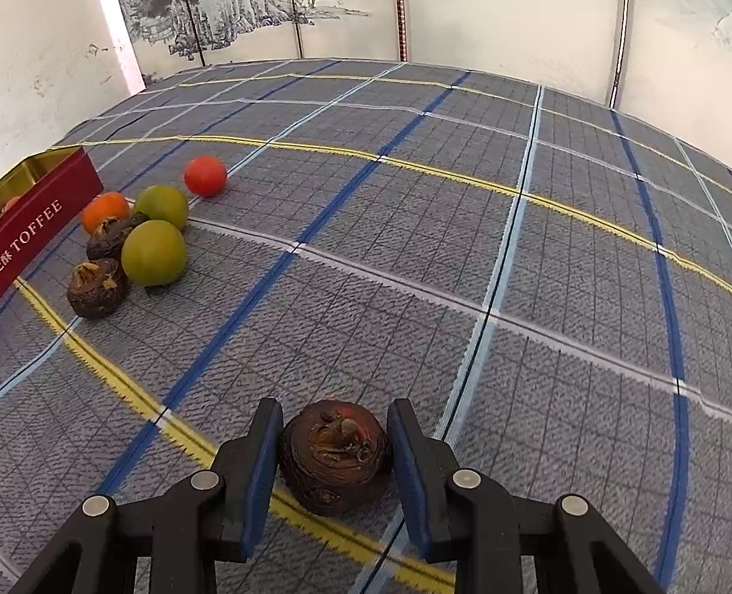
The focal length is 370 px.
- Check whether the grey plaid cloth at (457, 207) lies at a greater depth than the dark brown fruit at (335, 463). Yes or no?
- yes
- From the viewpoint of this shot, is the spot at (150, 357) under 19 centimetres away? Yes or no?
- yes
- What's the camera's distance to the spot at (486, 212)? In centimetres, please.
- 21.3 centimetres
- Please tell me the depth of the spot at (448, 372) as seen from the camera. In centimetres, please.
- 14.3 centimetres
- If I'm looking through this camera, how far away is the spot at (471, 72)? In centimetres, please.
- 45.0 centimetres
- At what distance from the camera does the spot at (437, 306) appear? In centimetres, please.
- 16.6 centimetres
